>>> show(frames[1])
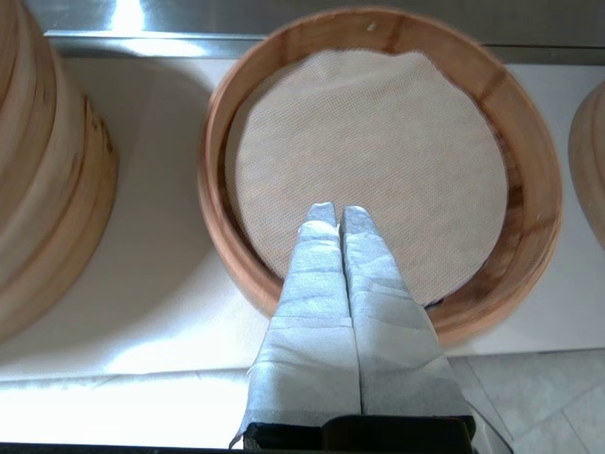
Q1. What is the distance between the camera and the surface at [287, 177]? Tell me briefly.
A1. The depth at the surface at [287, 177] is 326 mm.

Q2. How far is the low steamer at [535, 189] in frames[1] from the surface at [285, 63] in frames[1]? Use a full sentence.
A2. A straight line from the low steamer at [535, 189] in frames[1] to the surface at [285, 63] in frames[1] would be 230 mm long.

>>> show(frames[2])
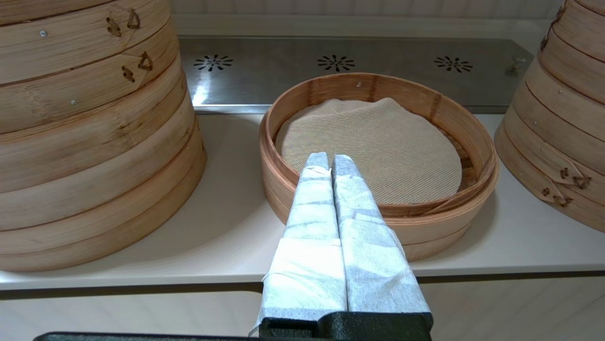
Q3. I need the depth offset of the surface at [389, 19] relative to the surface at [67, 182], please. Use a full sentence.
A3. Relative to the surface at [67, 182], the surface at [389, 19] is further back by 543 mm.

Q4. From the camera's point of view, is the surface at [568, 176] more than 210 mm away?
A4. yes

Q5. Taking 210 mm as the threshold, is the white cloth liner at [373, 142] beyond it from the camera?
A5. yes

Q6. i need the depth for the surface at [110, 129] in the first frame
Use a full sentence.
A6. Along the camera's viewing axis, the surface at [110, 129] in the first frame is 370 mm out.

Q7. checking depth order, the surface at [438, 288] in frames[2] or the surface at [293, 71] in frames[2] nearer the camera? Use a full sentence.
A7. Of the surface at [438, 288] in frames[2] and the surface at [293, 71] in frames[2], the shallower in depth is the surface at [438, 288] in frames[2].

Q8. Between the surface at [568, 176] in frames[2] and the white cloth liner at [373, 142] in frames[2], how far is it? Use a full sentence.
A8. A string stretched from the white cloth liner at [373, 142] in frames[2] to the surface at [568, 176] in frames[2] would measure 223 mm.

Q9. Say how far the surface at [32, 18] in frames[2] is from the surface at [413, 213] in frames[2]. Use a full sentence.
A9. Going straight from the surface at [32, 18] in frames[2] to the surface at [413, 213] in frames[2] covers 313 mm.

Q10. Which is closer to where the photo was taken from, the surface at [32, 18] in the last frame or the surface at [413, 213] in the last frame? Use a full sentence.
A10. Of the surface at [32, 18] in the last frame and the surface at [413, 213] in the last frame, the shallower in depth is the surface at [32, 18] in the last frame.

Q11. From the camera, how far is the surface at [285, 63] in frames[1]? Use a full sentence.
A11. Looking through the camera, the surface at [285, 63] in frames[1] is about 356 mm away.

